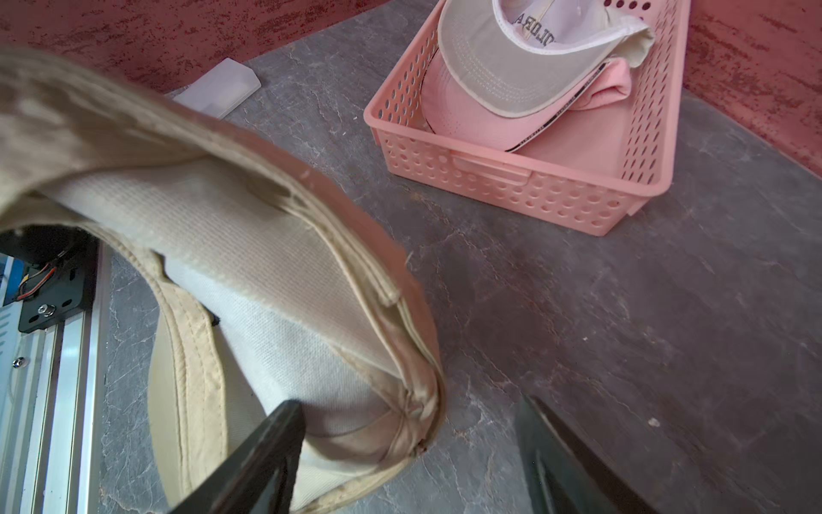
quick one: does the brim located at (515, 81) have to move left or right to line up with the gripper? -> left
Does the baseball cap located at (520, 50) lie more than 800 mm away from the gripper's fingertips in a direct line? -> No.
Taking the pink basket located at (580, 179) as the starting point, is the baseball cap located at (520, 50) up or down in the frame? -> up
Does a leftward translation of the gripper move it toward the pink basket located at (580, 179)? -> No.
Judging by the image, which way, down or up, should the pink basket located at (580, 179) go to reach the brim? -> up
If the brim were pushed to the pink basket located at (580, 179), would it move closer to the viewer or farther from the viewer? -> closer
